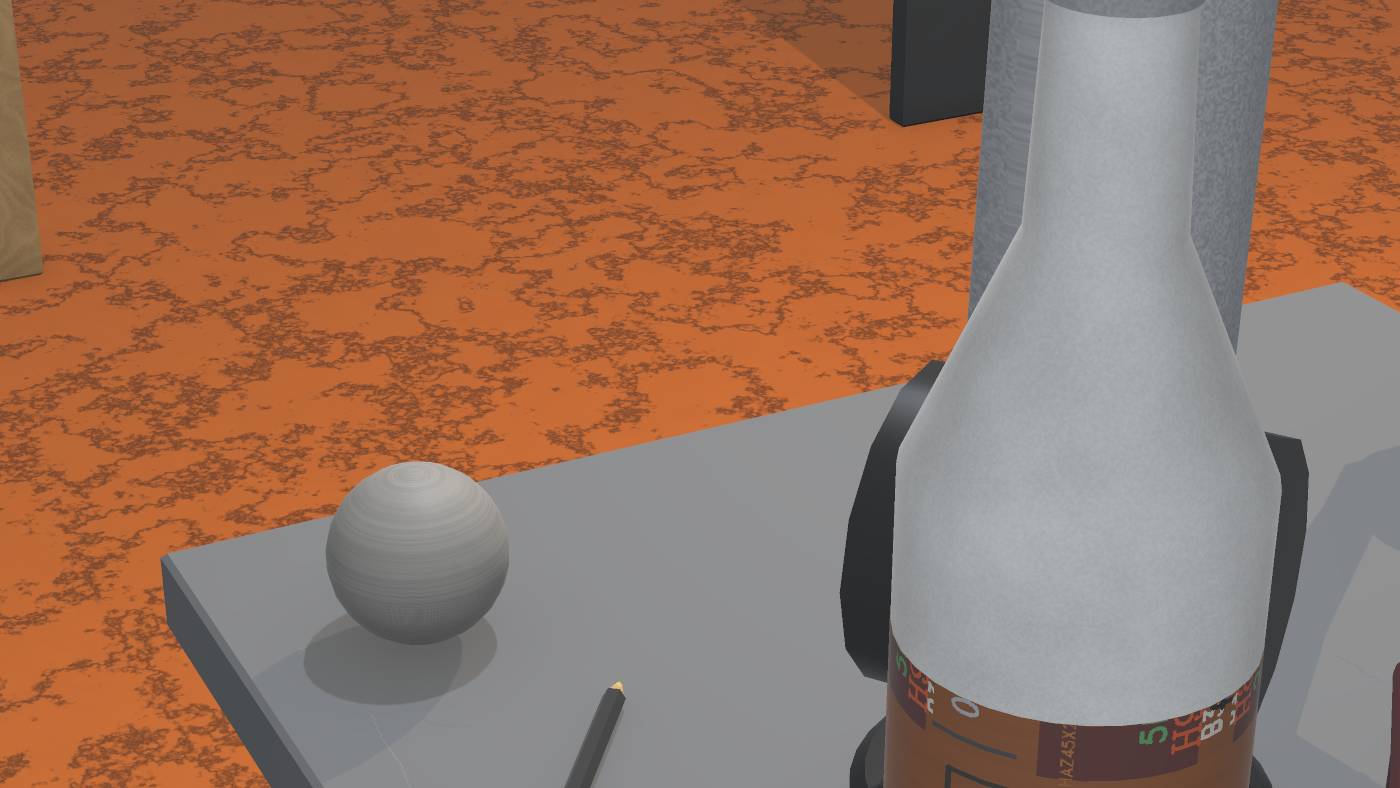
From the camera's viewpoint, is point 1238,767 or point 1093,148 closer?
point 1093,148

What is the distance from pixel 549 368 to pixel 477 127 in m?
0.75

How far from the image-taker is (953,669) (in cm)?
50.6

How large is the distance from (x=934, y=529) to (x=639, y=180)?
8.975 ft

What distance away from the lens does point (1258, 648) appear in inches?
20.22

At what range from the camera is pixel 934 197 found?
10.386 feet

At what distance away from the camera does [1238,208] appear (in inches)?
23.56

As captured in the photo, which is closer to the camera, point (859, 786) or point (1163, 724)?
point (1163, 724)

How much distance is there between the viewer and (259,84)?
3539 mm

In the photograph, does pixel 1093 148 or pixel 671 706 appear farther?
pixel 671 706

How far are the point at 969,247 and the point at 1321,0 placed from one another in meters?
1.14

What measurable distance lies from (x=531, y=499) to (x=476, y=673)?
0.11m

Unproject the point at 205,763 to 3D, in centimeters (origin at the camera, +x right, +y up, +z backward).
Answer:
(-39.5, -29.5, -206.5)

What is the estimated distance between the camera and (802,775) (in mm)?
745

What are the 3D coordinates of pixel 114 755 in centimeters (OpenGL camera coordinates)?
(-46.9, -29.0, -207.5)

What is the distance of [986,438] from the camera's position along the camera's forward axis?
49.0cm

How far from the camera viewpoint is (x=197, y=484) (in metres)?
2.49
